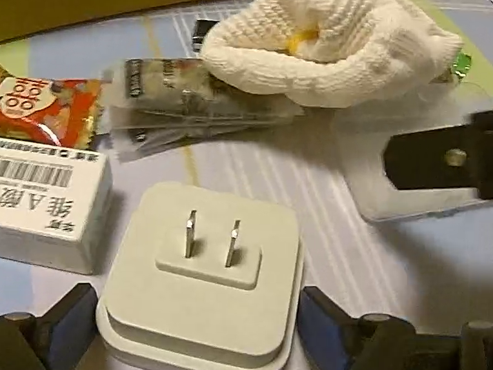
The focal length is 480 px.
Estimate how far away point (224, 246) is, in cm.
14.5
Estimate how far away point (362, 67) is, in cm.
16.6
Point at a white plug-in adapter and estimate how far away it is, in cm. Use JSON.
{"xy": [199, 297], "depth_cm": 13.6}
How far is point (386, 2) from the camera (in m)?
0.167
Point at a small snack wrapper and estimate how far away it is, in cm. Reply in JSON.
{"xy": [56, 113], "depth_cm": 20.4}
